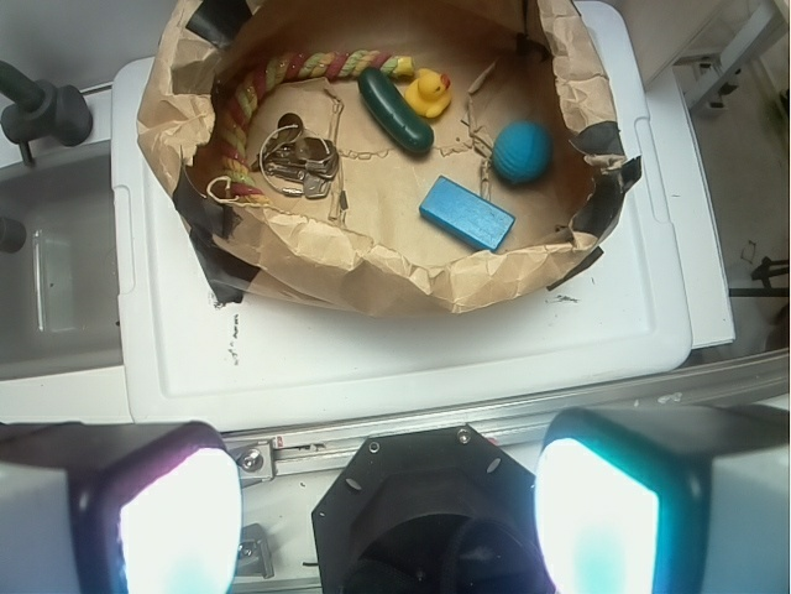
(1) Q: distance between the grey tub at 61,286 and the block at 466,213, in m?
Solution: 0.303 m
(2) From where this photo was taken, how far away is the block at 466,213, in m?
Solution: 0.276 m
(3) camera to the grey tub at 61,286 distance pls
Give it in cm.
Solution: 29.2 cm
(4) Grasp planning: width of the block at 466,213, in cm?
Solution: 3.2 cm
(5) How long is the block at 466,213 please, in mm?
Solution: 60 mm
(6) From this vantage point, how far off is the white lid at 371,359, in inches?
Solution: 11.2 in
